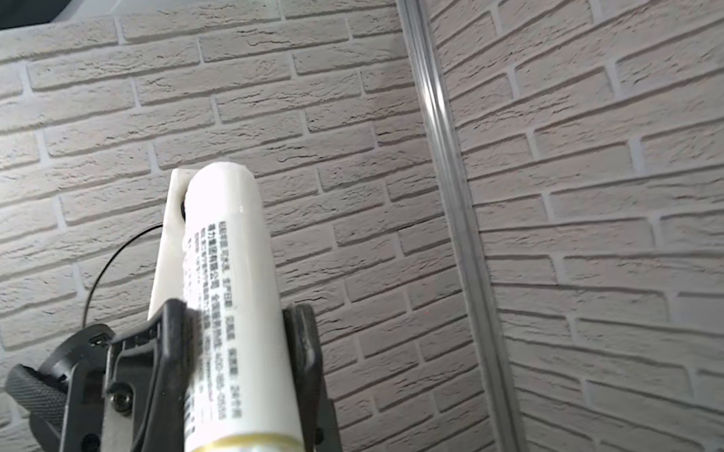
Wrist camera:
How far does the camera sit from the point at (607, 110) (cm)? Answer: Looks like 71.4 centimetres.
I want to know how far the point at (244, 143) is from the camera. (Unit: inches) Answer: 30.4 inches or so.
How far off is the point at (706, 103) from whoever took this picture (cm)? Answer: It's 62.3 centimetres away.
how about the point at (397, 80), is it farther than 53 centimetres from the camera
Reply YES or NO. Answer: YES.
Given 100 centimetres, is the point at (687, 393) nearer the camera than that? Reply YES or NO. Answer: YES.
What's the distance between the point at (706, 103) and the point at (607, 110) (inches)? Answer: I get 4.2 inches.
